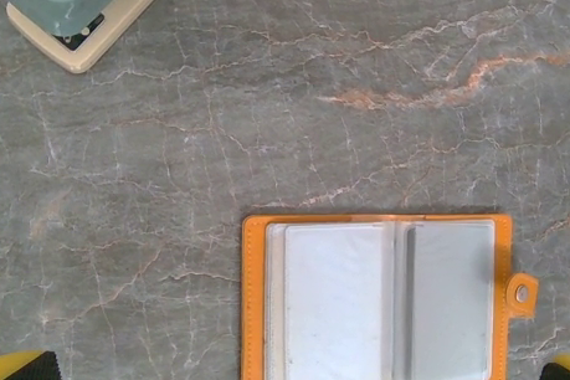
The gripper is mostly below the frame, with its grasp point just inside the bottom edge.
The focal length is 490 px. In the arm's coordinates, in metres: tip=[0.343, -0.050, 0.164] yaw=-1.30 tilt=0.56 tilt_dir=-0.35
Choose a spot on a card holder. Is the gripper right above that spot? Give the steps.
Card holder: at (369, 311)
Spot straight below the gripper: (196, 266)
Offset right in the picture ≈ 0.087 m
Offset up in the picture ≈ -0.027 m
Picture right, in the arm's axes = (cos(yaw), sin(yaw)) = (cos(-1.30), sin(-1.30)) = (0.267, -0.964)
Picture up, in the arm's axes = (-sin(yaw), cos(yaw)) = (0.964, 0.267)
Move = offset right · picture right + offset up · picture up = 0.087 · (0.267, -0.964) + (-0.027) · (0.964, 0.267) = (-0.003, -0.091) m
Target = tip + move = (0.343, -0.050) + (-0.003, -0.091) = (0.340, -0.141) m
Length of the move = √((-0.003)² + (-0.091)²) = 0.091 m
Lined up (within 0.02 m)? 0.091 ≥ 0.02, so no
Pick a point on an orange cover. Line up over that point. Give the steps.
Orange cover: at (515, 289)
Spot straight below the gripper: (196, 266)
Offset right in the picture ≈ 0.165 m
Offset up in the picture ≈ -0.020 m
Picture right, in the arm's axes = (cos(yaw), sin(yaw)) = (cos(-1.30), sin(-1.30)) = (0.267, -0.964)
Picture up, in the arm's axes = (-sin(yaw), cos(yaw)) = (0.964, 0.267)
Move = offset right · picture right + offset up · picture up = 0.165 · (0.267, -0.964) + (-0.020) · (0.964, 0.267) = (0.025, -0.164) m
Target = tip + move = (0.343, -0.050) + (0.025, -0.164) = (0.368, -0.214) m
Length of the move = √(0.025² + (-0.164)²) = 0.166 m
Lined up before moving (within 0.02 m)? 0.166 ≥ 0.02, so no
